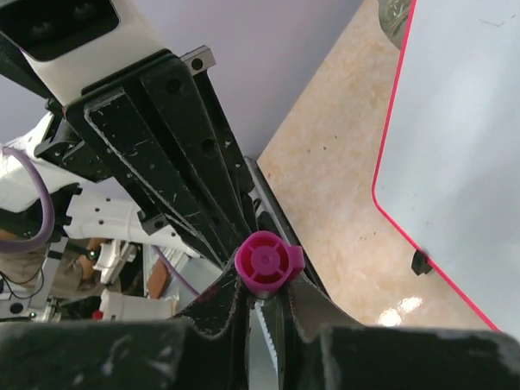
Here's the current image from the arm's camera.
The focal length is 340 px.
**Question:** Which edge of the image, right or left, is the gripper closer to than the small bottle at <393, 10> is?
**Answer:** left

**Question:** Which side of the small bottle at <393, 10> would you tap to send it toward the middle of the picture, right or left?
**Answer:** right

